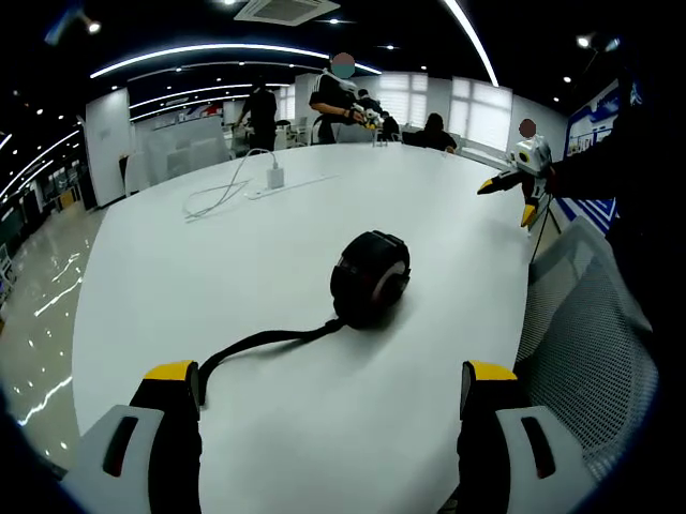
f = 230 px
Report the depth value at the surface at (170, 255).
31.3 cm

